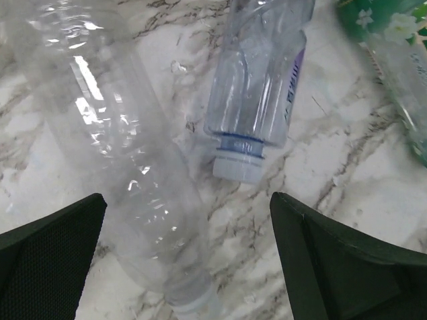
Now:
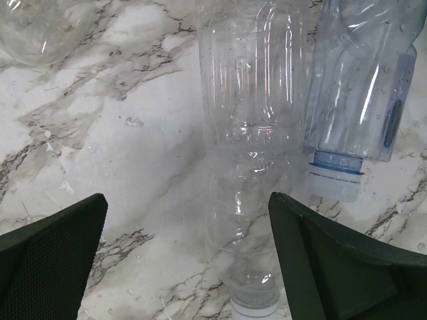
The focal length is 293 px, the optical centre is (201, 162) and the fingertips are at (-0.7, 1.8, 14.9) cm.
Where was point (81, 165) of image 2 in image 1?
[27, 184]
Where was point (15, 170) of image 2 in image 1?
out of view
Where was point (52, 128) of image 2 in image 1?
out of view
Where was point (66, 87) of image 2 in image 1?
[0, 107]
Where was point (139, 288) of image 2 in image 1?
[106, 303]
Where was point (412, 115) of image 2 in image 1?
[331, 98]
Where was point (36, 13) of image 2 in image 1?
out of view
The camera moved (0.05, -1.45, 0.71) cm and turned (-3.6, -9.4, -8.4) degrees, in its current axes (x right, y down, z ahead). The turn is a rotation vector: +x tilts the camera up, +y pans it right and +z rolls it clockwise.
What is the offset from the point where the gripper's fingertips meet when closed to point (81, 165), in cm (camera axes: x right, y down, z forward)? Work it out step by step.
Match in image 1: (27, 184)
Lens distortion: small
Corrected for the turn = (27, 184) rotated by (3.6, 9.4, 8.4) degrees = (87, 144)
Disparity in y = 144 - 165 = -21 px
Pixels from centre = 144 - 162 = -18 px
Depth = (focal length × move down - pixels from centre × move ahead) / disparity = (293 × (-1.45) - (-18) × 0.71) / (-21) = (-424.85 - (-12.78)) / (-21) = -412.07 / (-21) = 19.6 cm
Right of the camera = (x - centre x) × depth / focal length = (81 - 201) × 19.6 / 293 = -8.0 cm
Down from the camera = (y - centre y) × depth / focal length = (165 - 162) × 19.6 / 293 = 0.2 cm
From the fingertips = (right, down, depth) - fingertips = (-8.0, 0.2, 19.6) - (-0.7, 1.8, 14.9) = (-7.3, -1.6, 4.7) cm
Is that point where the fingertips would close? no
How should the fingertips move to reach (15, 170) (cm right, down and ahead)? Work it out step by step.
Match in image 1: out of view, so can't triangulate
Estimated depth ≈ 20.4 cm
Right of the camera ≈ -13.1 cm
Down from the camera ≈ 0.5 cm
From the fingertips = (right, down, depth) - fingertips = (-13.1, 0.5, 20.4) - (-0.7, 1.8, 14.9) = (-12.4, -1.3, 5.5) cm
Is that point where the fingertips would close? no
